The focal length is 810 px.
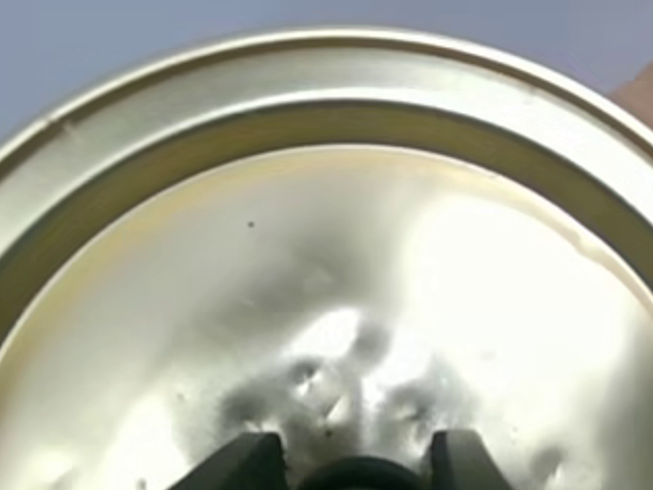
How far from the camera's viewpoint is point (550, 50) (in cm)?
40.9

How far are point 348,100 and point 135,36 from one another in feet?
0.45

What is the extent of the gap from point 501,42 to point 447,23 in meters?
0.04

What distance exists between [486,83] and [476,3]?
0.21 meters

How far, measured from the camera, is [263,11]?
291 mm

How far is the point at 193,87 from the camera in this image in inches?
6.30

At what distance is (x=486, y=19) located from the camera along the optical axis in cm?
36.2

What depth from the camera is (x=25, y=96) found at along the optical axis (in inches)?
10.46

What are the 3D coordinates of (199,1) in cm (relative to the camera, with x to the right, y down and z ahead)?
(-4.0, -8.0, 27.5)

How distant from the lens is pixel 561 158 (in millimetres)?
154

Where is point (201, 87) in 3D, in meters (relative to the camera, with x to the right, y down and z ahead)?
(-0.023, -0.030, 0.160)

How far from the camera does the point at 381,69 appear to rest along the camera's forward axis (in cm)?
15.9

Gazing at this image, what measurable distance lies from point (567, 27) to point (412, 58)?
27.5 centimetres

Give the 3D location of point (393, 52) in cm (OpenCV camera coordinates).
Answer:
(1.4, -3.8, 15.9)

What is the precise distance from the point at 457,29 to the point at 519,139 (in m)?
0.21

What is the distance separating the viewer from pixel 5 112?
0.870 feet

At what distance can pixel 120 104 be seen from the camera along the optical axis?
160mm
